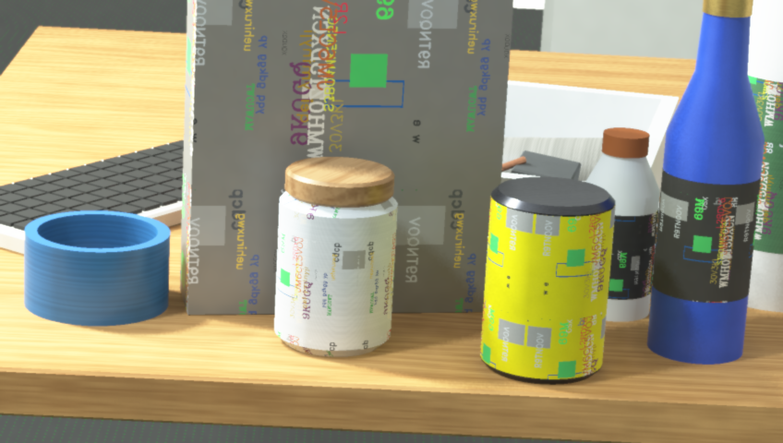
(1) Tell me the depth offset from the can near (547, 280) to the point at (65, 195).
A. 0.61 m
B. 0.30 m
Solution: B
(2) Along the viewing direction, how far away is the bottle near (709, 199)?
A. 0.48 m
B. 0.80 m
C. 0.29 m
D. 1.31 m
Solution: D
(3) What's the camera depth reading for the point at (393, 165)?
A. 0.23 m
B. 0.42 m
C. 1.38 m
D. 0.76 m
Solution: C
